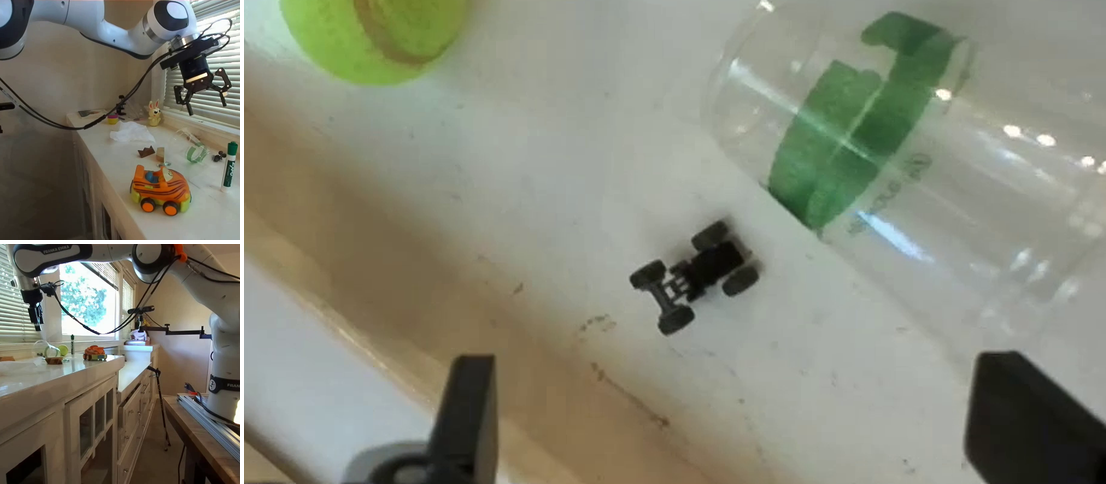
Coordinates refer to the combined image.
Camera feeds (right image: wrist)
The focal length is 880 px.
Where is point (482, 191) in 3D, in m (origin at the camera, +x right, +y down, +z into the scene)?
(-0.075, -0.019, 0.338)

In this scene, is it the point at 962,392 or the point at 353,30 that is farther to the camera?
the point at 962,392

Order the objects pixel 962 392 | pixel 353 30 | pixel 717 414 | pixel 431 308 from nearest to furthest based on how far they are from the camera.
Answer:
pixel 353 30
pixel 962 392
pixel 717 414
pixel 431 308

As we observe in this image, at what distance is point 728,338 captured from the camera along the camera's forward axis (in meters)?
0.321

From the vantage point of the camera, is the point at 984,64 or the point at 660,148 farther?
the point at 660,148

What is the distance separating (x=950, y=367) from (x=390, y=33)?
21.3 cm

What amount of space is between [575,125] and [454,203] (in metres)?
0.061

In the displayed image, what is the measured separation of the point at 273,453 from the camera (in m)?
0.299

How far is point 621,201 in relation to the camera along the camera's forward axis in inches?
12.72

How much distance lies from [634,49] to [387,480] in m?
0.225

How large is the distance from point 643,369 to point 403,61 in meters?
0.141

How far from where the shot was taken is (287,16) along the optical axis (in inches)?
11.11

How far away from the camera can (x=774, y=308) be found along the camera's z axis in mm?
315

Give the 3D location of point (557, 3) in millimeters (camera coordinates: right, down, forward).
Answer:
(-42, -85, 316)

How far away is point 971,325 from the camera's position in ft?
0.975

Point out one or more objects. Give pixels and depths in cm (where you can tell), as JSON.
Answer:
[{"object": "clear plastic cup", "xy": [884, 116]}, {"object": "tiny black wheeled toy chassis", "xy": [697, 275], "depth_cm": 30.6}]

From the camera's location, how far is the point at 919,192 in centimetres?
29.4

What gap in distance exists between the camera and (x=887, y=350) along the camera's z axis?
307mm
